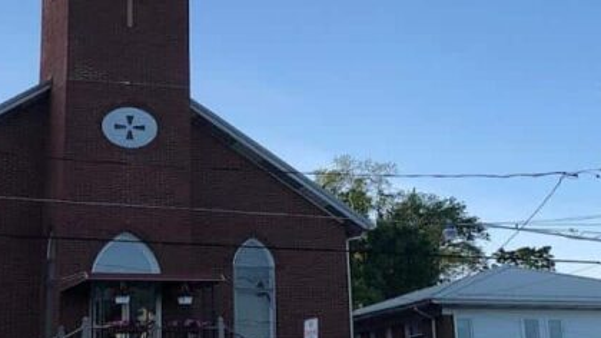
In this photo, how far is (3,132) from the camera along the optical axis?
2763 cm

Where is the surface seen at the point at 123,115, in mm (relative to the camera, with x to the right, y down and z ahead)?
(-3884, -1182, 27672)

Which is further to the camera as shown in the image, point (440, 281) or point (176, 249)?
point (440, 281)

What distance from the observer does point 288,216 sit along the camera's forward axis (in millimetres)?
29415

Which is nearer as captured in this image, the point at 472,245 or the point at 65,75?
the point at 65,75

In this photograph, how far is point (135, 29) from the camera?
2837 cm

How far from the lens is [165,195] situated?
27.4 metres

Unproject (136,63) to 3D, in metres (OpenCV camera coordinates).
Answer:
(-3.67, -2.36, 28.19)

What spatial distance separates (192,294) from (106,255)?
6.53 ft

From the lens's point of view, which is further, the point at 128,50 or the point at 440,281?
the point at 440,281

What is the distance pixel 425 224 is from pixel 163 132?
37138 millimetres

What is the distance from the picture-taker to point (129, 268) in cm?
2672

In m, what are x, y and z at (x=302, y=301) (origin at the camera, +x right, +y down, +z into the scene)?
(0.05, 3.01, 28.87)

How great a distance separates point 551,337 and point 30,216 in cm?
1733

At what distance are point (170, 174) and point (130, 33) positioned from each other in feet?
11.1

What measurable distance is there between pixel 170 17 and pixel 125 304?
271 inches

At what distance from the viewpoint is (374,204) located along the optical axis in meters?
63.2

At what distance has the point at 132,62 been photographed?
2815 cm

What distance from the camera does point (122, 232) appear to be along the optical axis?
26.8m

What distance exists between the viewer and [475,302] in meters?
36.5

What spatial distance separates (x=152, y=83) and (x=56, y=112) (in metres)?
2.21
